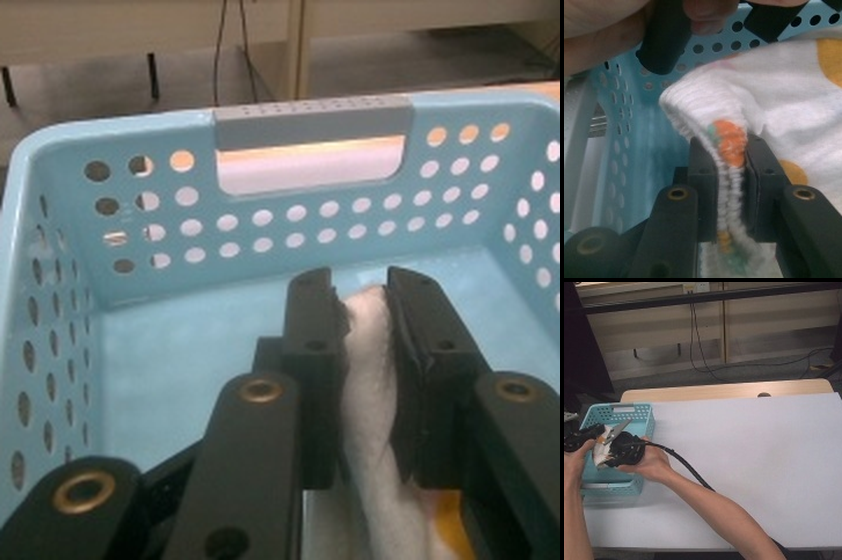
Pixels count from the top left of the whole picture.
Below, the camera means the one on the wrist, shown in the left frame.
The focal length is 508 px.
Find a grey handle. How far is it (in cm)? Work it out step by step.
Location: (313, 122)
Endpoints: (219, 129), (411, 113)
Span in the image = √((411 - 219)² + (129 - 113)²) = 193 px
Real span ≈ 7.7 cm
Distance = focal length · real span / span in the image = 508 · 7.7 / 193 = 20.3 cm
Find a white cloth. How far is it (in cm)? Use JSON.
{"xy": [369, 386], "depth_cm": 8.5}
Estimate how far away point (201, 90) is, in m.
1.56
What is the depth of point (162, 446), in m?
0.18
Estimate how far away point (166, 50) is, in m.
1.26
